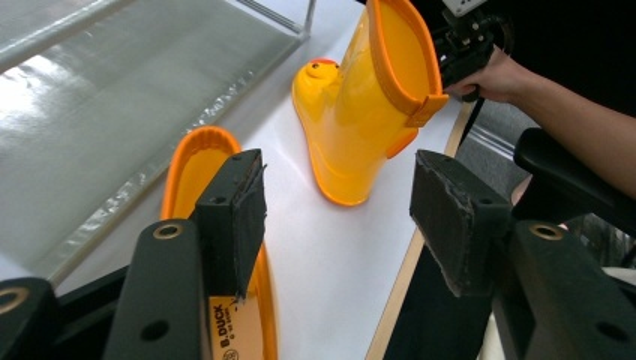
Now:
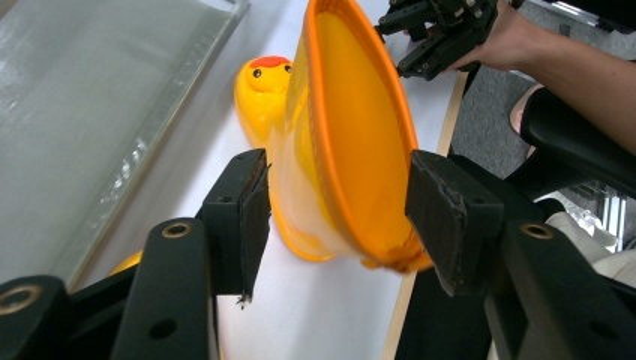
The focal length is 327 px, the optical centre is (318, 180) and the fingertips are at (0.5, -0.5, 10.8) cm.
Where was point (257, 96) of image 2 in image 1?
[312, 81]
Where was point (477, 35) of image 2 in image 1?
[479, 59]
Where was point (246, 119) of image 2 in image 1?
[301, 97]
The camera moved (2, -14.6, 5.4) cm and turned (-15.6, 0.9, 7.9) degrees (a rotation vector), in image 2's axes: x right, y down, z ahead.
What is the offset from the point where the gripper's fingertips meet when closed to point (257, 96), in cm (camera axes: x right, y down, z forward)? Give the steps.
In image 1: (312, 81)
Lens distortion: small
Corrected for the turn = (312, 81) rotated by (15.6, -0.9, -7.9) degrees = (284, -25)
Parallax in y = -25 − 96 = -121 px
Pixels from centre = -25 − 180 = -205 px
Depth = (focal length × move down − pixels from centre × move ahead) / parallax = (327 × (-14.6) − (-205) × 5.4) / (-121) = (-4774.2 − (-1107)) / (-121) = -3667.2 / (-121) = 30.3 cm
Right of the camera = (x − centre x) × depth / focal length = (257 − 318) × 30.3 / 327 = -5.7 cm
Down from the camera = (y − centre y) × depth / focal length = (96 − 180) × 30.3 / 327 = -7.8 cm
From the fingertips = (right, down, depth) − fingertips = (-5.7, -7.8, 30.3) − (0.5, -0.5, 10.8) = (-6.2, -7.3, 19.5) cm
Would closing now pinch that exact spot? no
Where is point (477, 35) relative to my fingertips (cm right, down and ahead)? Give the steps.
In image 1: (479, 59)
Lens distortion: small
Corrected for the turn = (479, 59) rotated by (15.6, -0.9, -7.9) degrees = (471, -81)
Parallax in y = -81 − 35 = -116 px
Pixels from centre = -81 − 180 = -261 px
Depth = (focal length × move down − pixels from centre × move ahead) / parallax = (327 × (-14.6) − (-261) × 5.4) / (-116) = (-4774.2 − (-1409.4)) / (-116) = -3364.8 / (-116) = 29.0 cm
Right of the camera ≈ 14.3 cm
Down from the camera ≈ -13.0 cm
From the fingertips = (right, down, depth) − fingertips = (14.3, -13.0, 29.0) − (0.5, -0.5, 10.8) = (13.8, -12.5, 18.2) cm
Would closing now pinch that exact spot? no
